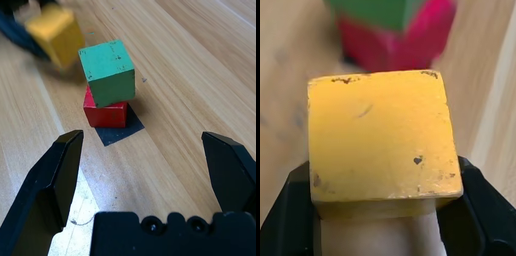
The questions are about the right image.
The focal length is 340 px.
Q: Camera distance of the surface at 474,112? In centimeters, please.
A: approximately 17.3 centimeters
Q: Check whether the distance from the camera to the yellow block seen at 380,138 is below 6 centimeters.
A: no
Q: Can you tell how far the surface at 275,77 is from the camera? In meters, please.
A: approximately 0.171 meters
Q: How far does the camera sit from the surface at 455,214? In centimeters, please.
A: approximately 9.9 centimeters
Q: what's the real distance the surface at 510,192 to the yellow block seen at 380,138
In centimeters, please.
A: approximately 8.4 centimeters
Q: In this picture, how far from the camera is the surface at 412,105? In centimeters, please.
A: approximately 10.4 centimeters
